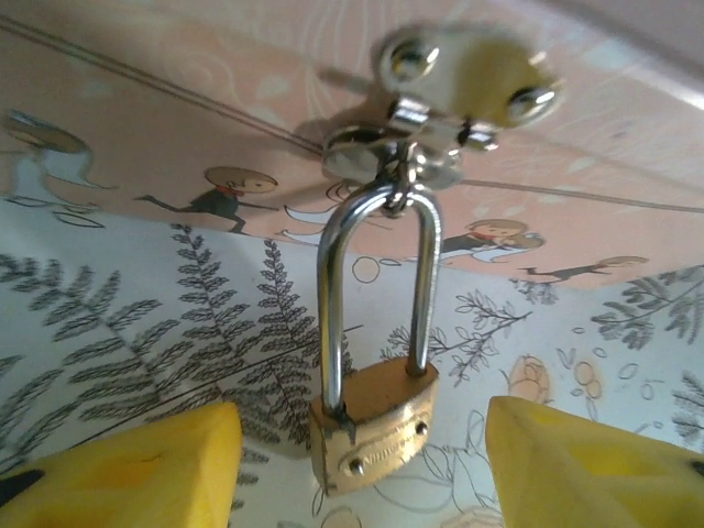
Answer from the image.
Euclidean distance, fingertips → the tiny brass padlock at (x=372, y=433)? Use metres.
0.008 m

